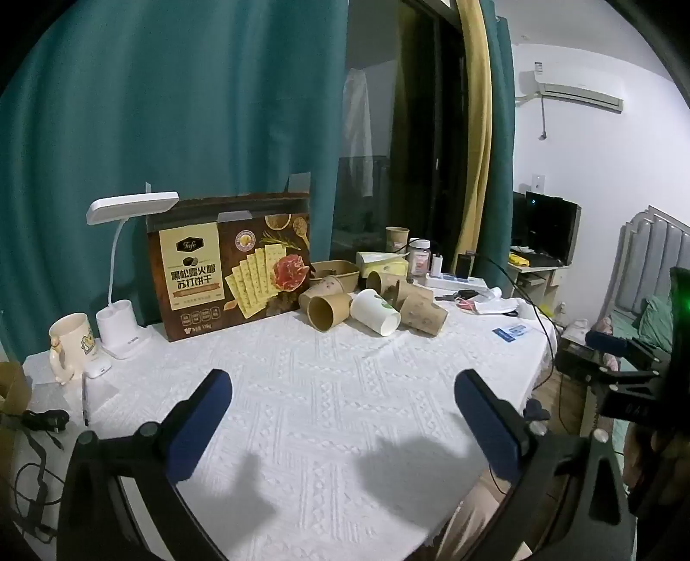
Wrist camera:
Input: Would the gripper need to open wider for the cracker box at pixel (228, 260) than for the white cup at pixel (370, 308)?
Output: yes
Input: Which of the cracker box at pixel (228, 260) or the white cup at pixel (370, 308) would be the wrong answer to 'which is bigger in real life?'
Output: the white cup
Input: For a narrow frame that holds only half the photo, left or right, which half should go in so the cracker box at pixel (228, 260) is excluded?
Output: right
